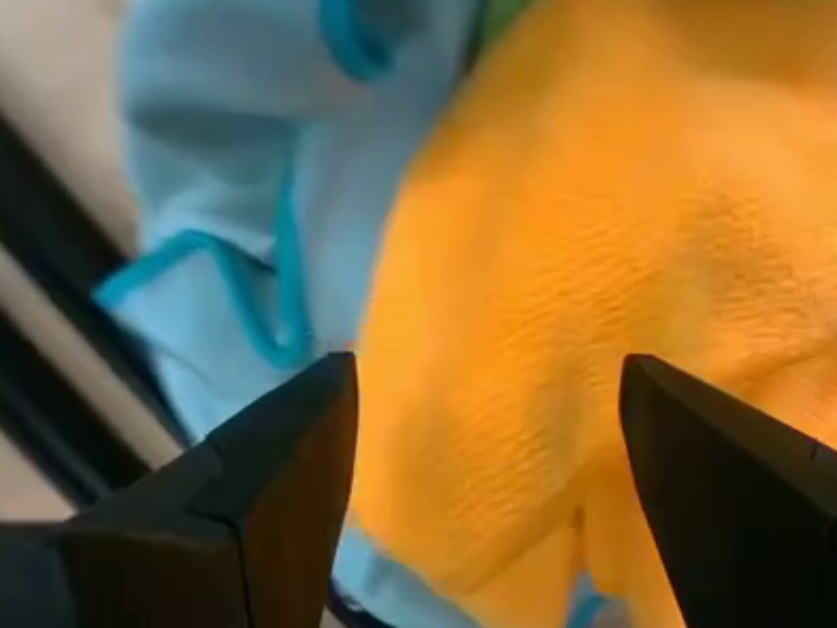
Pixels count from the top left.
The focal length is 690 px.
Measured from the fingertips in the gripper frame, the light blue towel at column 305, row 11 lies 3 cm left, 6 cm up and 3 cm forward.
